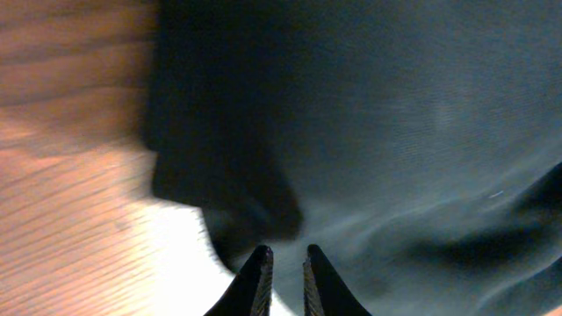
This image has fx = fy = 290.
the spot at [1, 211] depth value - 11.3 cm
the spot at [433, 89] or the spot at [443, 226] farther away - the spot at [443, 226]
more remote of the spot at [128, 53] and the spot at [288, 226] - the spot at [288, 226]
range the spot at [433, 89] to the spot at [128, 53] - 13.5 cm
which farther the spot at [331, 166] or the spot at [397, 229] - the spot at [397, 229]
